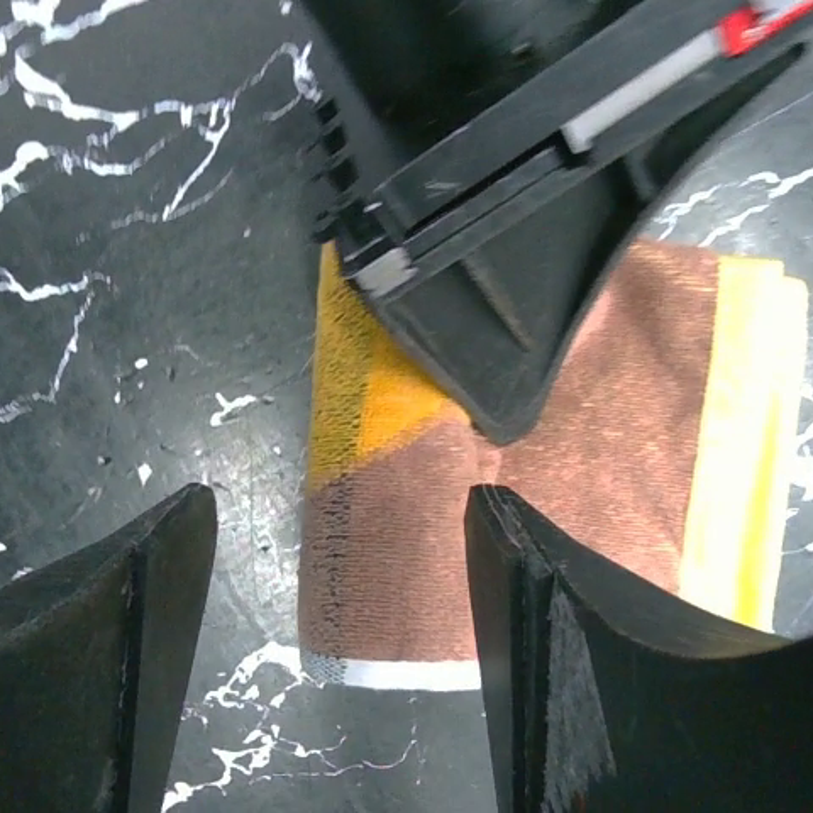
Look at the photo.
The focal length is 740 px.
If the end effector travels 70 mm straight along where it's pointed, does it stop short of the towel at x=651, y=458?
No.

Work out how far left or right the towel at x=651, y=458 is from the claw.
Right by 86 mm.

